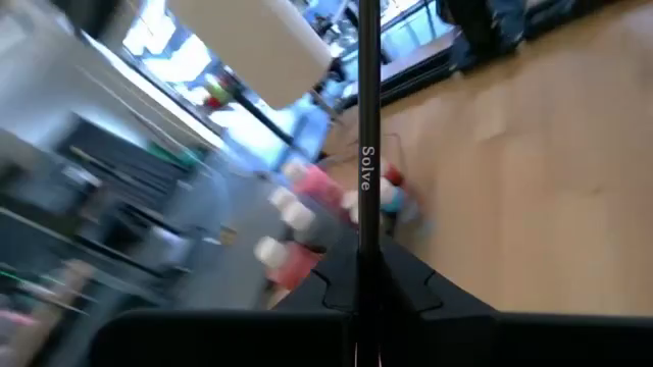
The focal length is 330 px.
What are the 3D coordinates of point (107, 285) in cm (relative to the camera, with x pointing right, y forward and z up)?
(-181.3, 267.2, -81.1)

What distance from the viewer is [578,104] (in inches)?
15.69

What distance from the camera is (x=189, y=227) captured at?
11.755 ft

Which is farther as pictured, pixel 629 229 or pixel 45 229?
pixel 45 229

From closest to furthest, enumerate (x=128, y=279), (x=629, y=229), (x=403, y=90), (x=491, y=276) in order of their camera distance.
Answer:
(x=629, y=229), (x=491, y=276), (x=403, y=90), (x=128, y=279)

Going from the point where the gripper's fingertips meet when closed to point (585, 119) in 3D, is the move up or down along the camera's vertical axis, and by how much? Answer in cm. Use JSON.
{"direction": "up", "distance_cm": 9.7}

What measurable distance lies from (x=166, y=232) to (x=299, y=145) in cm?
172.2

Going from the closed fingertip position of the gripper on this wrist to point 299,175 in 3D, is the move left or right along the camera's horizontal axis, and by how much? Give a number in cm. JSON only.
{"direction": "left", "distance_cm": 5.1}

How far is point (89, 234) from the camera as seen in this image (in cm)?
285.6

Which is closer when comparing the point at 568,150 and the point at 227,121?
the point at 568,150

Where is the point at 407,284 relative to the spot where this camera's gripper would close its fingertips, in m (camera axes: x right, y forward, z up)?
(0.006, -0.042, -0.001)

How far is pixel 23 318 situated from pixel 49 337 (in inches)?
8.91

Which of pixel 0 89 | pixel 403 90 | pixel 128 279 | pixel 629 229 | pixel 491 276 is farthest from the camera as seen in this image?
pixel 0 89

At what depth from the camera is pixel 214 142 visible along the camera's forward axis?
4947 mm

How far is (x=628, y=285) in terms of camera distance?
10.51 inches

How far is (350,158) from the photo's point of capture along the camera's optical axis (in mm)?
678

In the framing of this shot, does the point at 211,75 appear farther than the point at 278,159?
No

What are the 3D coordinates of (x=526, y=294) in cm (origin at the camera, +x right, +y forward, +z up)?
(18.9, 31.3, -10.3)

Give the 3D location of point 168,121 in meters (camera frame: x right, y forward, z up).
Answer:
(-2.232, 4.566, 0.903)

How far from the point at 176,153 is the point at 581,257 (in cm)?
497.4

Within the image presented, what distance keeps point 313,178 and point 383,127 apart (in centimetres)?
28.7

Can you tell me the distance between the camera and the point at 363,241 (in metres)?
0.087

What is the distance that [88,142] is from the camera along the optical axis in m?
3.908

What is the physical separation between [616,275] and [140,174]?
463.9cm

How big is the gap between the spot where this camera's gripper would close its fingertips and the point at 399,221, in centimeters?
30.3

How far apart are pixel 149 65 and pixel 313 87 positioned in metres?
4.571

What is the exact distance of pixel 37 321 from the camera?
96.34 inches
